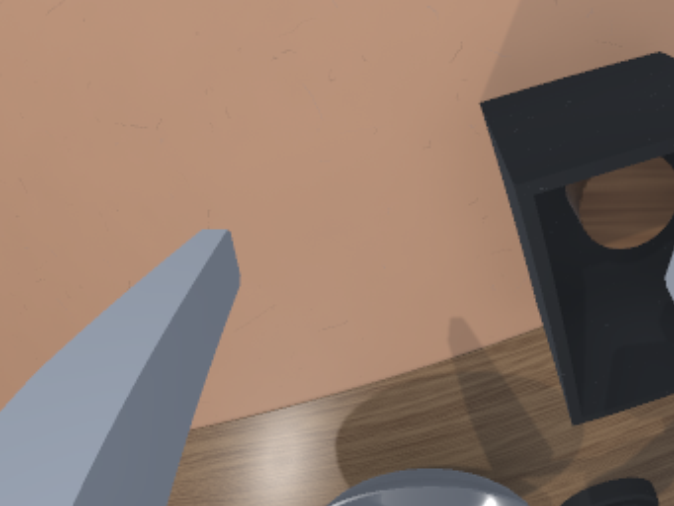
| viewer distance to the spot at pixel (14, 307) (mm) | 304 |
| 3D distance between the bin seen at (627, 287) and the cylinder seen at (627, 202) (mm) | 61 |
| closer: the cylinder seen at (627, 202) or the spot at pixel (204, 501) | cylinder seen at (627, 202) |
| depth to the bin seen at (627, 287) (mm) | 220 |
